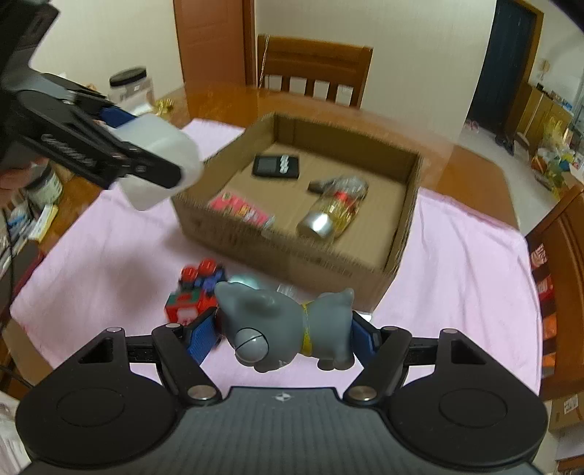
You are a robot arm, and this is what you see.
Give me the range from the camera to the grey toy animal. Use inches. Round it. 4 inches
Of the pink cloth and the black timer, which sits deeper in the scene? the black timer
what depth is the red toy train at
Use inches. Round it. 9 inches
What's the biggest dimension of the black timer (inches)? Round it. 3 inches
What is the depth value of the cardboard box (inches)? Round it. 10 inches
